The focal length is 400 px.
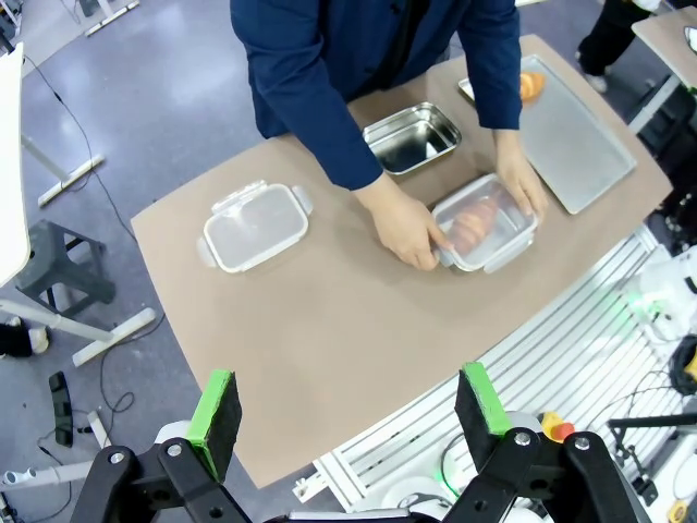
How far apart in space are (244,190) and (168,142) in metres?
1.421

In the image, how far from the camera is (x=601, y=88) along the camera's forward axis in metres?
1.958

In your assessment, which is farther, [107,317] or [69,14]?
[69,14]

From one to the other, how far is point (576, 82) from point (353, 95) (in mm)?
641

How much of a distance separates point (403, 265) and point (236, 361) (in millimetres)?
346

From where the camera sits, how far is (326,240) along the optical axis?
0.734 metres

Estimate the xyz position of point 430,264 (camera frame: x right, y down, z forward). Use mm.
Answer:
(139, -5, 656)

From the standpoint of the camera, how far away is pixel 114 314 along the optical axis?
5.164 ft

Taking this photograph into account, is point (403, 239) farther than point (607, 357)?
No

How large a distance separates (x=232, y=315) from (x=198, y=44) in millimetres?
2196

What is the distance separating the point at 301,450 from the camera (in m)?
0.618

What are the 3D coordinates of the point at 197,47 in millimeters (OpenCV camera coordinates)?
(-950, -1387, 2101)

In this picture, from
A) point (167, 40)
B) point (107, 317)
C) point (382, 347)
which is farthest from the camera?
point (167, 40)

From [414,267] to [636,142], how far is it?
74.3cm

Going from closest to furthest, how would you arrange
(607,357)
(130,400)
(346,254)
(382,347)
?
(382,347) < (346,254) < (607,357) < (130,400)

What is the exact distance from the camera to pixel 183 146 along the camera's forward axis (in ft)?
6.056

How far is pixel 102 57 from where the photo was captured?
84.23 inches

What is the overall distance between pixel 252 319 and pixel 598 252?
715 millimetres

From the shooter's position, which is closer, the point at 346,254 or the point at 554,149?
the point at 346,254

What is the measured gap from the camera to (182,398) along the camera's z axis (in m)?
1.465

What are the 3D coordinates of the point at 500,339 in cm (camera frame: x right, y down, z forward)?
(27.6, 13.1, 67.4)

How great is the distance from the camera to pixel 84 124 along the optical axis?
6.354 feet

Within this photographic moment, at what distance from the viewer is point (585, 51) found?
185.5 centimetres
